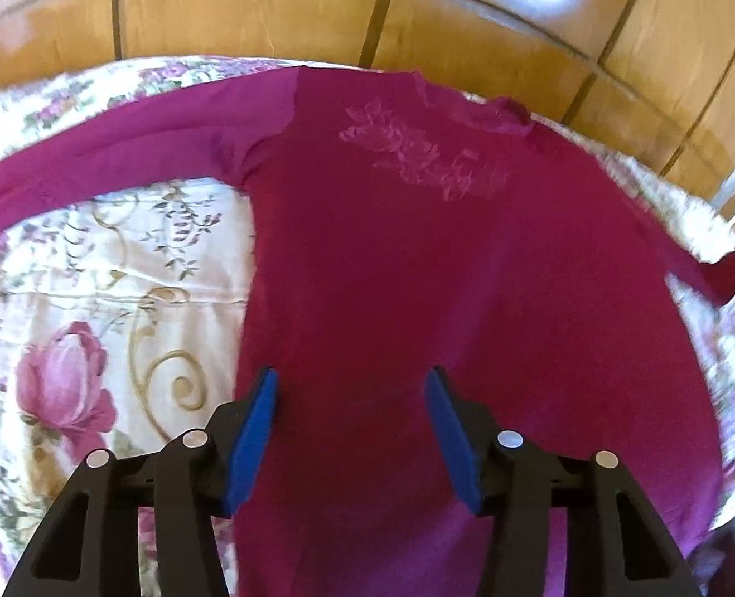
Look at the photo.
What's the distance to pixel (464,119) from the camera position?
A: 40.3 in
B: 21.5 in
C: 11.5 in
C
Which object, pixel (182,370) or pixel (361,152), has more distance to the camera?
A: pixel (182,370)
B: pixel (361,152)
B
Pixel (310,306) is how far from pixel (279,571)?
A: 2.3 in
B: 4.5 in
B
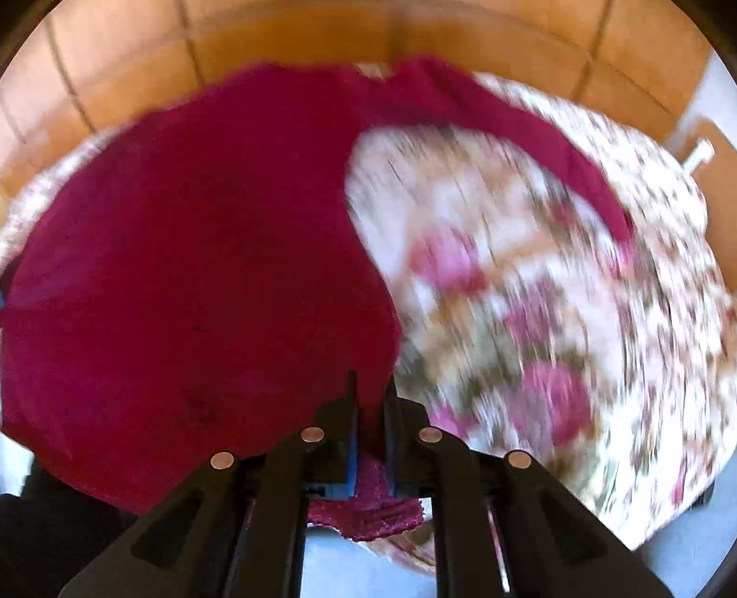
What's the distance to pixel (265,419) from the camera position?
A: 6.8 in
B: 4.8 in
B
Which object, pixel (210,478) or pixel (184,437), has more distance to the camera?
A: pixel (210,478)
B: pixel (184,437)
B
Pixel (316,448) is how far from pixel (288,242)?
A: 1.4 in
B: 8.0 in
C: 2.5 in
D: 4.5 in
D
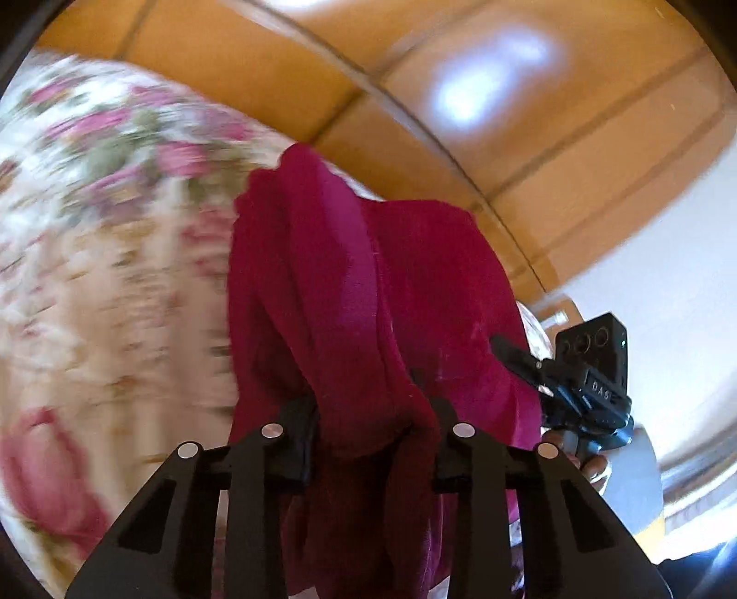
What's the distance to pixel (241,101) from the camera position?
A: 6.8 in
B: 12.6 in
B
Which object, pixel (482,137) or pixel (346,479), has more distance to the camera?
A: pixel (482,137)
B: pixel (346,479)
A
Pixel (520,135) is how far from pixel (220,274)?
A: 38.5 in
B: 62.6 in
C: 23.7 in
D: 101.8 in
C
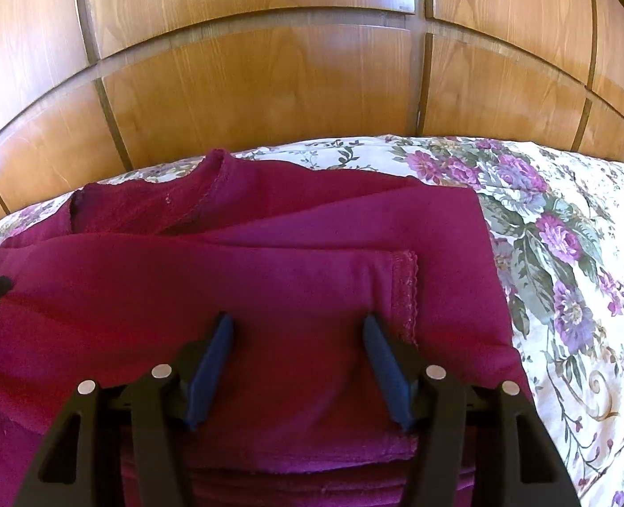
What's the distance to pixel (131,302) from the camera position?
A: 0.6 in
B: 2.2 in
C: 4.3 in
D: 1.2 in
C
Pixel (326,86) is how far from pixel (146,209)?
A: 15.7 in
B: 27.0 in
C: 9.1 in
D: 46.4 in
C
